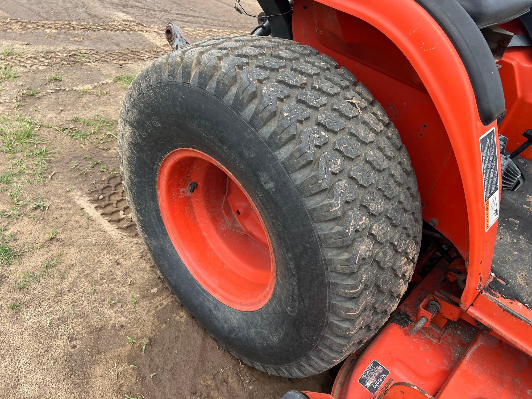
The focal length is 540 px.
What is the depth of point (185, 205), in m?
1.384
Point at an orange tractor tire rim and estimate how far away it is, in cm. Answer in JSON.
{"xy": [216, 229], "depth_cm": 142.6}
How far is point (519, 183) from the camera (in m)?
1.292
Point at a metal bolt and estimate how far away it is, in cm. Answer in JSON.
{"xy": [423, 319], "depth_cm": 116.5}
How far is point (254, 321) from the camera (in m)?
1.220
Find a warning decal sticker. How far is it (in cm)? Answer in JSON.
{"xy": [490, 177], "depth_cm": 94.6}
